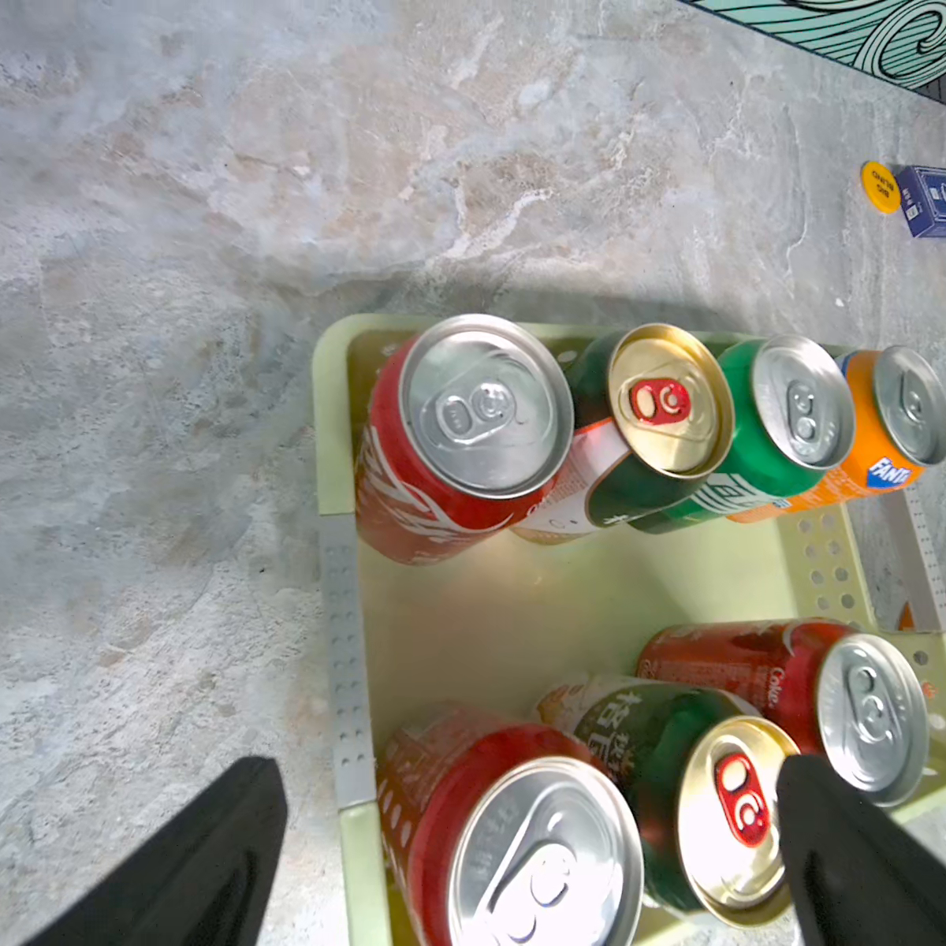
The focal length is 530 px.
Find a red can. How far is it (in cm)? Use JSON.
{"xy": [467, 438], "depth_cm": 15.1}
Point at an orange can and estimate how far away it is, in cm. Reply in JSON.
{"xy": [903, 441], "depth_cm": 23.2}
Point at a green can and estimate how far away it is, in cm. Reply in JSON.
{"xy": [792, 438], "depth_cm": 20.5}
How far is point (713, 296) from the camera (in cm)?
37.8
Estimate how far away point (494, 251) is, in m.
0.312
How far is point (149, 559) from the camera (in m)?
0.213
